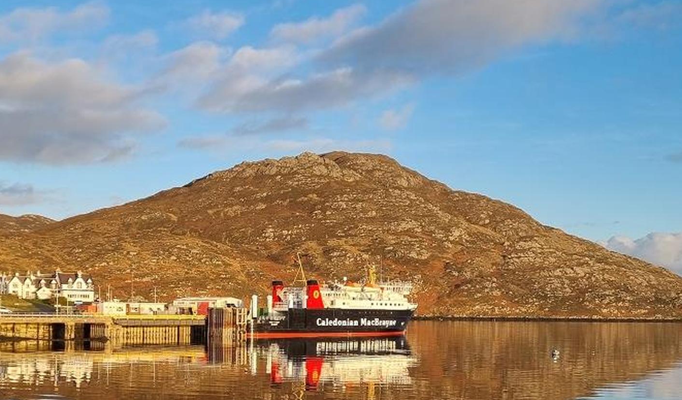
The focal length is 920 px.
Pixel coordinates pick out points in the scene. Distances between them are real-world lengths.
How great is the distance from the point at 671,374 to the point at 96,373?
146ft

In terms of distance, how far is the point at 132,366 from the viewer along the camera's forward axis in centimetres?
7319

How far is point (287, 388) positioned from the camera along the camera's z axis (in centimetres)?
5726

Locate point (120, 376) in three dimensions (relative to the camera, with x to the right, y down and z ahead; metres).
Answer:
(-15.56, 12.45, 63.28)

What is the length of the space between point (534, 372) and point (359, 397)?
25486 mm

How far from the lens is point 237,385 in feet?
191

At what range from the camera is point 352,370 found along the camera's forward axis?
75.0 metres

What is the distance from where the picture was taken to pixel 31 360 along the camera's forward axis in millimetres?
77619

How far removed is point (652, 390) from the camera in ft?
197

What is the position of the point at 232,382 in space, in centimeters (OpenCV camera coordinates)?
(-724, 1217, 6039)

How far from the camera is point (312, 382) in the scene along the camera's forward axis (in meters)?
62.1

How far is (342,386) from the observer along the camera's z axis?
59356 millimetres

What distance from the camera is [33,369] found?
67.5 meters

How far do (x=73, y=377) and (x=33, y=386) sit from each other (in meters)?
7.12

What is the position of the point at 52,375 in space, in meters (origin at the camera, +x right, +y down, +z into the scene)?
(-20.26, 12.36, 62.74)
